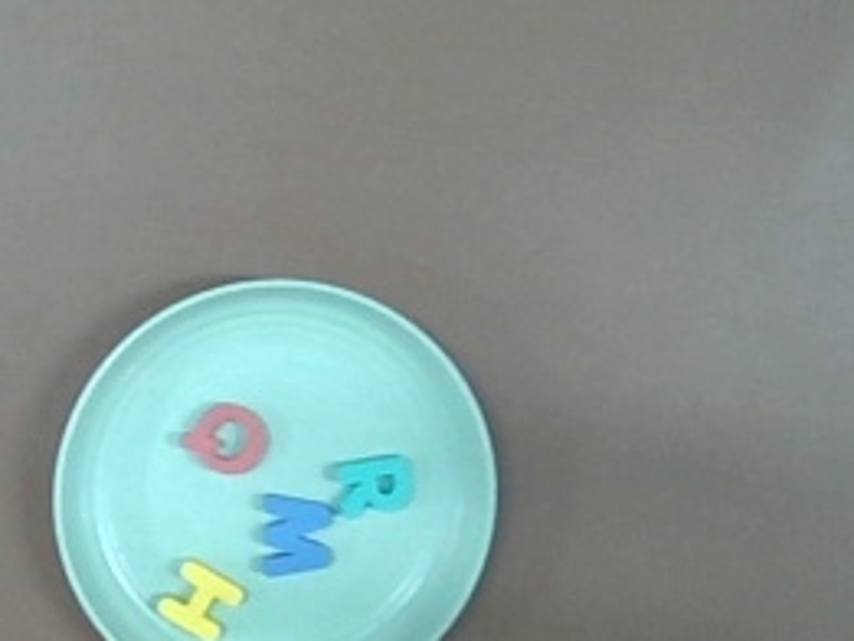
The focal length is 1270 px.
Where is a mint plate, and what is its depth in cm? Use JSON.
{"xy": [335, 636], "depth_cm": 60.4}
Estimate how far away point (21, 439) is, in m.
0.589
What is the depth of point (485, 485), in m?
0.581
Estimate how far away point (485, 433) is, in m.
0.574
